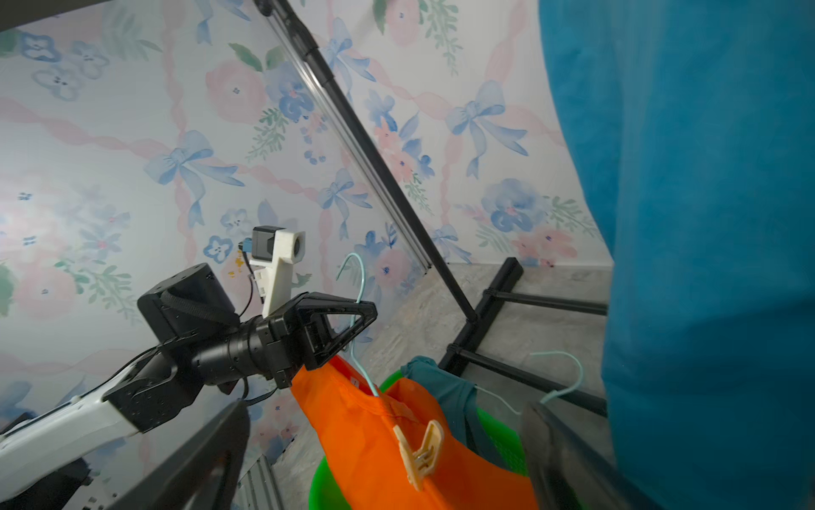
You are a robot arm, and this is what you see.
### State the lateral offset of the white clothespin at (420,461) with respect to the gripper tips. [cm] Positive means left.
-2.3

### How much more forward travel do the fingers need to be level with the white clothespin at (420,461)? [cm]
6.9

